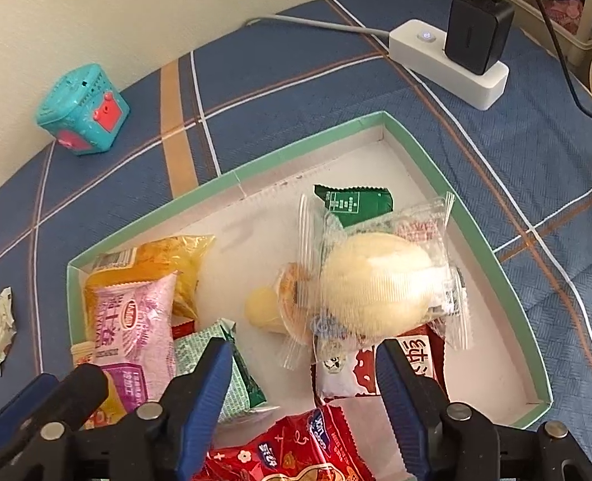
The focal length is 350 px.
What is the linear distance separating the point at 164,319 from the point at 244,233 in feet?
0.312

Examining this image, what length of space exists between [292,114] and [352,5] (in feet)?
0.698

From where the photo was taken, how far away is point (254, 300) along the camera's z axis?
20.1cm

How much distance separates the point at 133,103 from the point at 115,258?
25.0 cm

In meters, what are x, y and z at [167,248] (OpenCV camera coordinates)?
(-0.083, 0.005, 0.212)

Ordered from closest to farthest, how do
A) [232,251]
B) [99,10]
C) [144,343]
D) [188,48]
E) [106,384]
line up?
[106,384] → [144,343] → [232,251] → [99,10] → [188,48]

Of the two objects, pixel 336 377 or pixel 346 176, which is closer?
pixel 336 377

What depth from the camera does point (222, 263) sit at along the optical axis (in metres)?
0.245

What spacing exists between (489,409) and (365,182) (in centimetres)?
17.8

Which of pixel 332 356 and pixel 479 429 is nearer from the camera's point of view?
pixel 479 429

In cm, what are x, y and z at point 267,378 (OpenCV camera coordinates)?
(-1.8, 8.7, 20.4)

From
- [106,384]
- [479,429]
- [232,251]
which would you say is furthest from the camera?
[232,251]

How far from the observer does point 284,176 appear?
260 mm

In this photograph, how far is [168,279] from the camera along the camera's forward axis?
184mm

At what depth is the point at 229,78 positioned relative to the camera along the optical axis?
1.091 feet

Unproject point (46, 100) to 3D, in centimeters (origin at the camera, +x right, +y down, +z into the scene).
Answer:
(-28.2, -16.2, 29.0)

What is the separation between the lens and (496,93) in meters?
0.246

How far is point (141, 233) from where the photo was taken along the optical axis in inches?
9.94

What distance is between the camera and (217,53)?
1.196 ft

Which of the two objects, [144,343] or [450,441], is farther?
[144,343]

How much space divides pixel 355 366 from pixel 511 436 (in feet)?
0.367

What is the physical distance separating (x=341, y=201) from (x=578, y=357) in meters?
0.193

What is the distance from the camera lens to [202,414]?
0.081m
